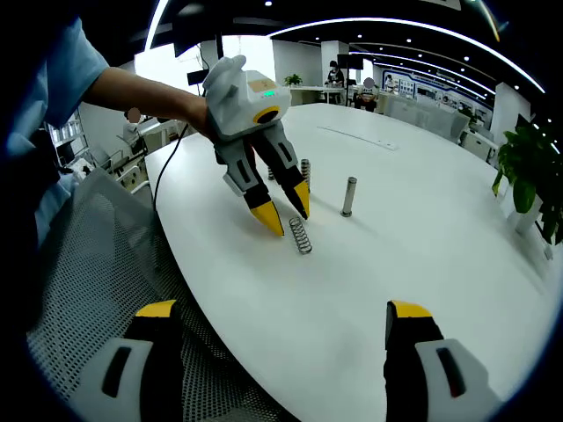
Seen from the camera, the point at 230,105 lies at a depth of 13.5 cm.
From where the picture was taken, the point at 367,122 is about 69.3 cm away.
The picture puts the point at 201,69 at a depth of 288.4 cm.
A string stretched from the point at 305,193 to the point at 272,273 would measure 10.7 cm.
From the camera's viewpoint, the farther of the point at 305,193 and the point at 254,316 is the point at 305,193.
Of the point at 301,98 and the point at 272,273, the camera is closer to the point at 272,273.
